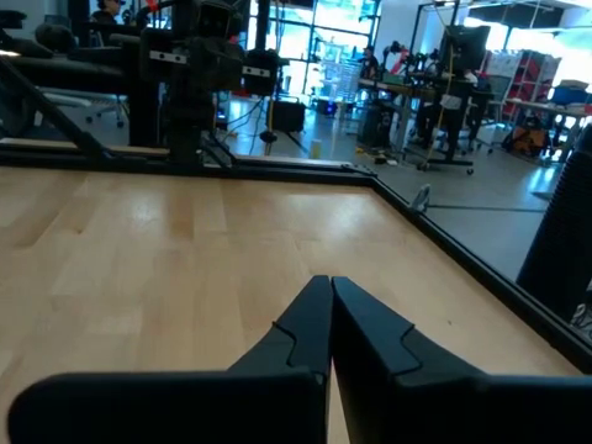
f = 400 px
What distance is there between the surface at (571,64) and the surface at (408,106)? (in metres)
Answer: 2.340 m
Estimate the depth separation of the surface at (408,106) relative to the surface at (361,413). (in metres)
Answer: 4.368 m
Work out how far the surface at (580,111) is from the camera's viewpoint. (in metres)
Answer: 4.669 m
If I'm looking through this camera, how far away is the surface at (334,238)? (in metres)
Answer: 0.556 m
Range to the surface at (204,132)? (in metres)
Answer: 0.753 m
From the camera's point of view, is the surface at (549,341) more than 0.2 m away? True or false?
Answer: True
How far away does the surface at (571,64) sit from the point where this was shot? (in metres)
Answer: 4.958 m
